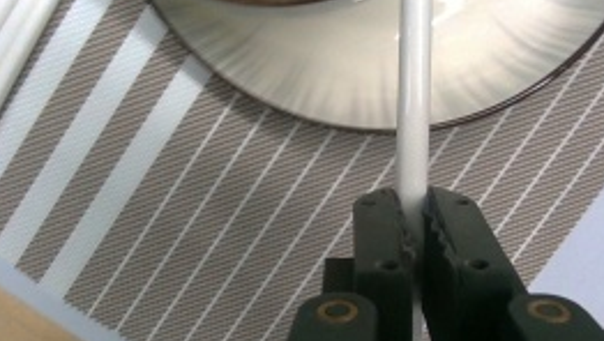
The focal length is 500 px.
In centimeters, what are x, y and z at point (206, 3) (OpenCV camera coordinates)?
(-3.2, -5.7, 18.1)

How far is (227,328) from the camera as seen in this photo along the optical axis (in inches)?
8.15

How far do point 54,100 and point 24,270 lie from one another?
6.9cm

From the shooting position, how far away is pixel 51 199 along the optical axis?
0.209 meters

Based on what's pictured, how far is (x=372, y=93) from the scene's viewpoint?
7.01 inches

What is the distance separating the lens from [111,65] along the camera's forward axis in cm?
20.3

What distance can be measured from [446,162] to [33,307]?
17.6 centimetres

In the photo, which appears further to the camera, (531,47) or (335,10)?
(335,10)

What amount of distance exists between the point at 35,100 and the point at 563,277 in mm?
220

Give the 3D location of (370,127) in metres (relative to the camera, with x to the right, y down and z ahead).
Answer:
(0.023, -0.014, 0.163)

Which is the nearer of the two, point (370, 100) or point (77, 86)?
point (370, 100)

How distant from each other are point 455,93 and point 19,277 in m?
0.185

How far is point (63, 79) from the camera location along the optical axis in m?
0.205

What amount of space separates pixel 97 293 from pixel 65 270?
0.61 inches

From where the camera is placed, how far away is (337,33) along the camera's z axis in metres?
0.190

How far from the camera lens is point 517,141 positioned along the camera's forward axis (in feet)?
0.623

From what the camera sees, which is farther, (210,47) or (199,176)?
(199,176)

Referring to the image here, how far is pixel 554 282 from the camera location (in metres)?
0.193

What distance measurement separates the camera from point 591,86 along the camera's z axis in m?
0.185

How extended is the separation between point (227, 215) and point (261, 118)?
0.041 m

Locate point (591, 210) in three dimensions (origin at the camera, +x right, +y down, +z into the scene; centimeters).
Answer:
(11.7, 1.6, 18.9)
